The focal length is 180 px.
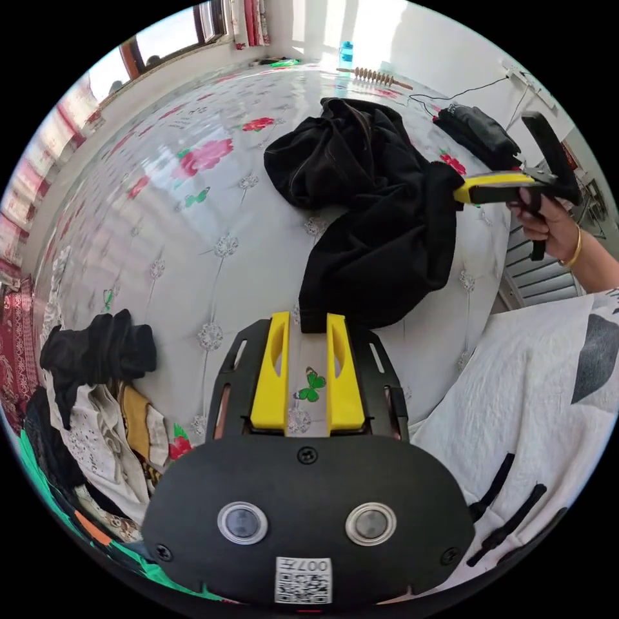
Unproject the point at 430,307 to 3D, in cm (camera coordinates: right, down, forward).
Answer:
(15.0, -1.1, 20.2)

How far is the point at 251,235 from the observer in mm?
213

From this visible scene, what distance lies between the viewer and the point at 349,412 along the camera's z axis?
6.4cm

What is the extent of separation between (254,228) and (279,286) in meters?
0.09

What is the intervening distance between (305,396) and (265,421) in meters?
0.13

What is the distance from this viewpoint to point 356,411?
6.5 cm

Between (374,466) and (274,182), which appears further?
(274,182)

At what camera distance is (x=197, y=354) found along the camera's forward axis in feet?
0.62

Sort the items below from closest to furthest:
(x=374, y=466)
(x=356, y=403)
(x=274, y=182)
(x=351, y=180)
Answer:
(x=374, y=466) → (x=356, y=403) → (x=351, y=180) → (x=274, y=182)

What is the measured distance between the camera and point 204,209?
0.22m

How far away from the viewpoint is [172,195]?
0.750ft

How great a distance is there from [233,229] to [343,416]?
9.70 inches

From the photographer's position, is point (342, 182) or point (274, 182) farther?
point (274, 182)

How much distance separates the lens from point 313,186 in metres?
0.18

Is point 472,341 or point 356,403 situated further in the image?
point 472,341

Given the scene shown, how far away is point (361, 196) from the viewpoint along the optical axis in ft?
0.62

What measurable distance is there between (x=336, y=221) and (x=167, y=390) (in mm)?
307

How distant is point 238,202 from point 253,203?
0.083 feet

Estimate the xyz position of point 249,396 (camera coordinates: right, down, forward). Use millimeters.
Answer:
(-26, 33, 68)

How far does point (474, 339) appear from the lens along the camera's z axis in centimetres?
20.1

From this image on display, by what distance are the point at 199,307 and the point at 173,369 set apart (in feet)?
0.29

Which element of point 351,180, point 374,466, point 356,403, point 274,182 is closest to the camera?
point 374,466

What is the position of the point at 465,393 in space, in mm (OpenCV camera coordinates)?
(205, 104, 177)
